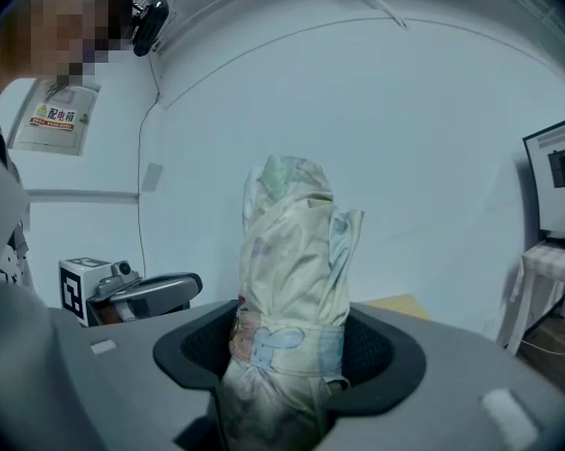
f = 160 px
### Camera distance of pixel (360, 132) in cm?
50.9 cm

### Distance of pixel (204, 154) from the lens in cm?
73.7 cm

### Depth-wise, pixel (278, 149) or pixel (214, 221): which comes first?
pixel (278, 149)

### How far from the camera would you say pixel (224, 101) is in cm?
68.6 cm

### Pixel (289, 106) is it farther from camera than pixel (206, 92)?
no

